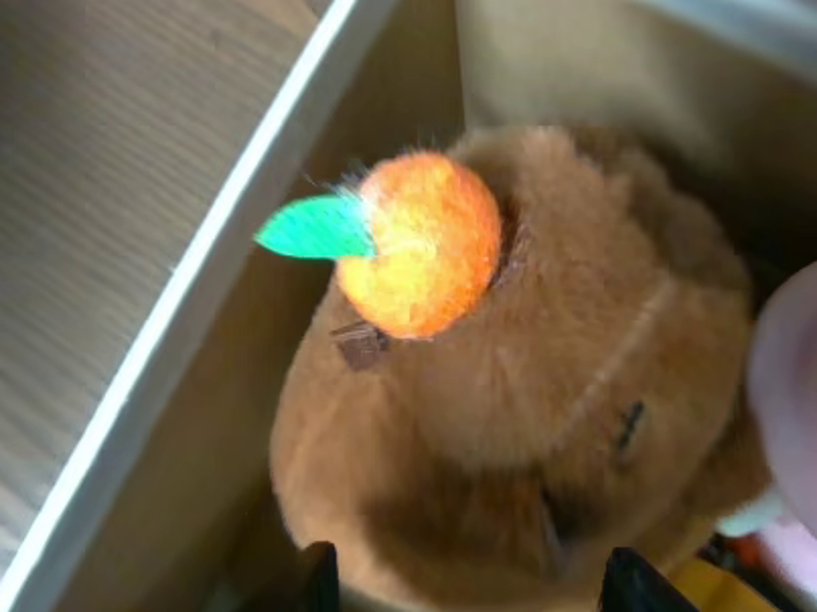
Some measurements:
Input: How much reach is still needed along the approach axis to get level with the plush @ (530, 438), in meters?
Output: Still 0.025 m.
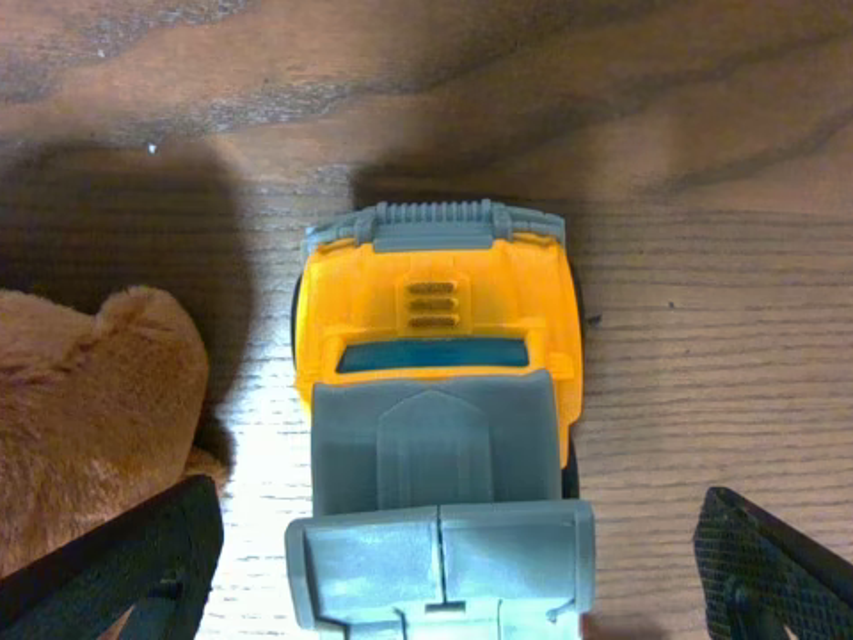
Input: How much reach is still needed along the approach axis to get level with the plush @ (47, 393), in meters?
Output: Still 0.017 m.
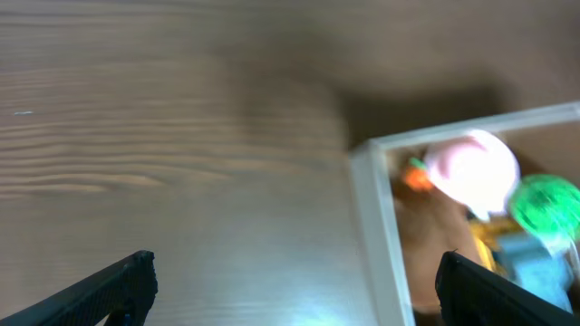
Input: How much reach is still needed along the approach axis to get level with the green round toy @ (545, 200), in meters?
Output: Still 0.142 m.
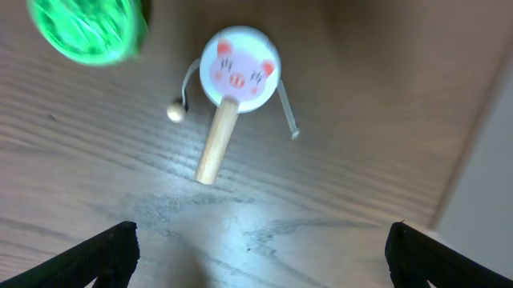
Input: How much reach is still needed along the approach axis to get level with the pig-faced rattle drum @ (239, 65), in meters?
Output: Still 0.096 m.
